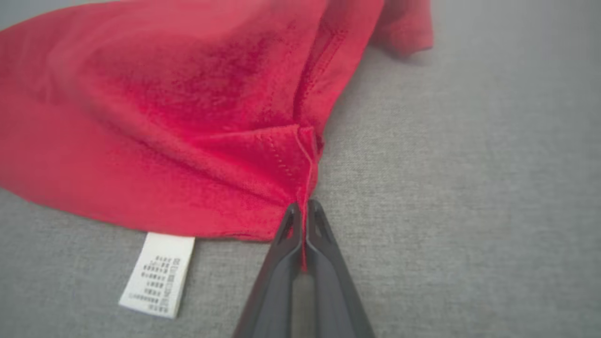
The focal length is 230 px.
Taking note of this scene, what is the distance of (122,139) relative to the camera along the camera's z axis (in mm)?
136

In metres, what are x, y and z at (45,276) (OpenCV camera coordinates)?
(-0.126, 0.044, 0.108)

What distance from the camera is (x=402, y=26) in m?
0.137

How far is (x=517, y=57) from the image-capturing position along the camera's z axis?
12.6 centimetres

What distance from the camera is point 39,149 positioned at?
0.142 meters

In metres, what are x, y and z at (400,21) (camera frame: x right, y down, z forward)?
(0.061, -0.100, 0.137)

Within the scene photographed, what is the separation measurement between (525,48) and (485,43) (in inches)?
0.86

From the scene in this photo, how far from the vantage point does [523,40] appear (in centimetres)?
13.3

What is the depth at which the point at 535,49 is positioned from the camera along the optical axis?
0.419 feet

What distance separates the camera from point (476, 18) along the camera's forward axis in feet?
0.498

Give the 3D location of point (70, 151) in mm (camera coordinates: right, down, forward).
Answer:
(-144, -22, 141)

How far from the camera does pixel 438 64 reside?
13.4cm

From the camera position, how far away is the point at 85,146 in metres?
0.141
